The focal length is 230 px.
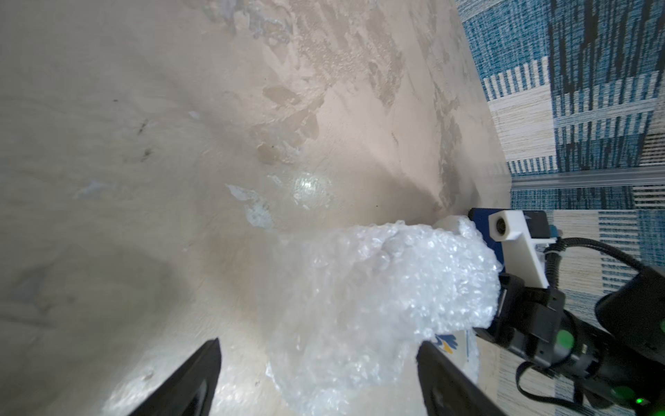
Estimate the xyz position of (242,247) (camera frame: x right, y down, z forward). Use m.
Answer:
(-0.046, 0.023, 0.131)

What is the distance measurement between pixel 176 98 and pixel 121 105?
2.1 centimetres

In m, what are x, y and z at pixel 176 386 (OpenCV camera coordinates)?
(-0.043, 0.050, 0.067)

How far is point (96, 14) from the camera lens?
3.61 inches

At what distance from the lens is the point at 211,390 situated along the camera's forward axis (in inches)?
3.35

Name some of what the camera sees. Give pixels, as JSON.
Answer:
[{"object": "bowl", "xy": [444, 341]}]

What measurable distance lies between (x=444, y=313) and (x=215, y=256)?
132mm

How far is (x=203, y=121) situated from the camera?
0.386 ft

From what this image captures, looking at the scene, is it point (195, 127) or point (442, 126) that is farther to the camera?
point (442, 126)

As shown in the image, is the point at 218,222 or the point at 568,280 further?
the point at 568,280

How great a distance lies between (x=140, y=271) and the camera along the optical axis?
0.101 metres

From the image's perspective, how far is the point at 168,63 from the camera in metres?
0.107

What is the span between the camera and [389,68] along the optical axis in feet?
0.765

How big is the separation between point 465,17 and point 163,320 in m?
0.610

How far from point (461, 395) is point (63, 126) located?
15.9 centimetres

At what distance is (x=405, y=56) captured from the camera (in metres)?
0.255

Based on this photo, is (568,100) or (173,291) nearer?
(173,291)

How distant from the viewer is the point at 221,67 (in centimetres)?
12.3
